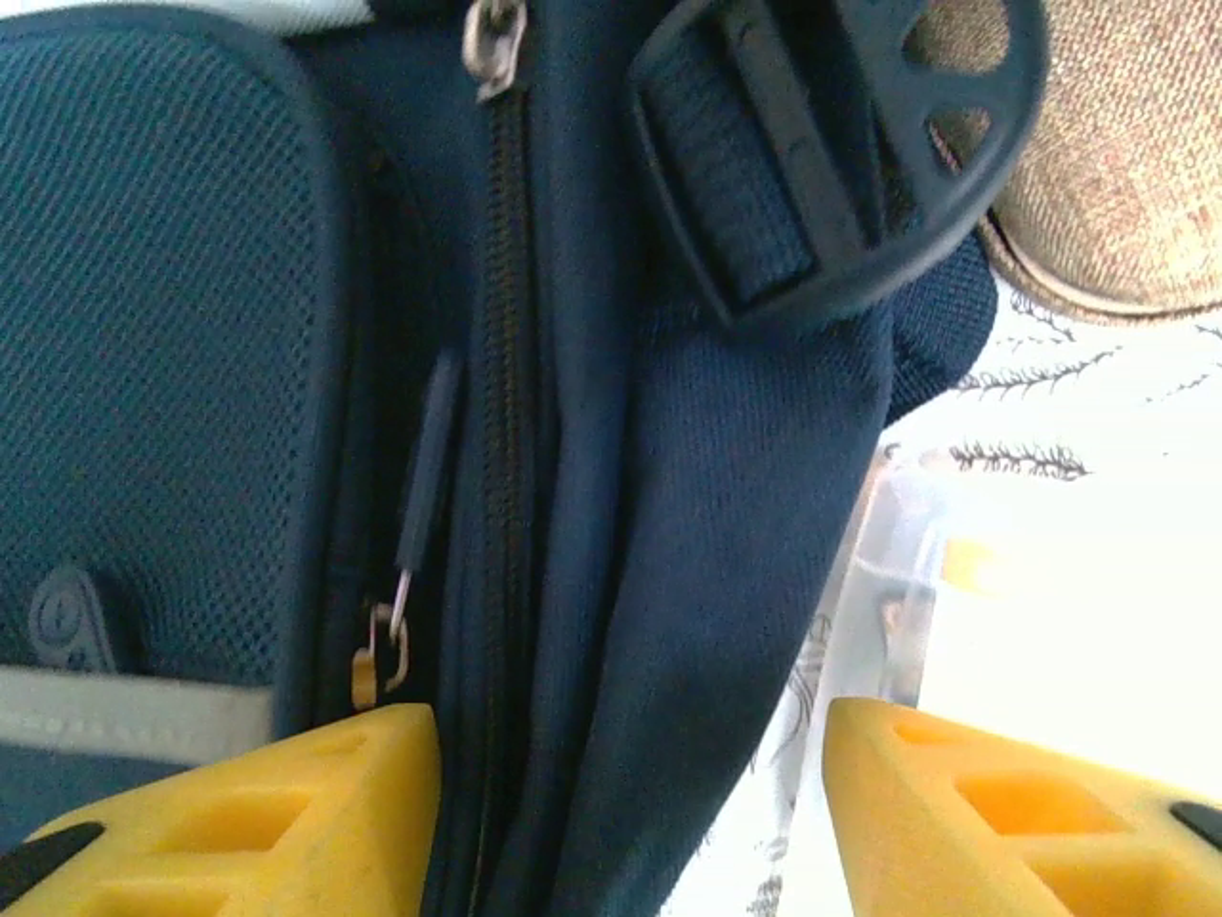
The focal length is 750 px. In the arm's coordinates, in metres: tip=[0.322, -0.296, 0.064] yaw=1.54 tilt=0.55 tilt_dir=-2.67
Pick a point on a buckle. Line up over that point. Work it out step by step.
Buckle: at (884, 201)
Spot straight below the gripper: (631, 731)
Error right in the image ≈ 0.030 m
Error up in the image ≈ 0.056 m
Image right, in the arm's axes = (cos(yaw), sin(yaw)) = (cos(1.54), sin(1.54)) = (0.031, 1.000)
Image up, in the arm's axes = (-sin(yaw), cos(yaw)) = (-1.000, 0.031)
Move = error right × image right + error up × image up = 0.030 × (0.031, 1.000) + 0.056 × (-1.000, 0.031) = (-0.055, 0.032) m
Goal = tip + move = (0.322, -0.296) + (-0.055, 0.032) = (0.267, -0.264) m
Length of the move = √((-0.055)² + 0.032²) = 0.064 m
Lined up before moving (within 0.02 m)? 0.064 ≥ 0.02, so no
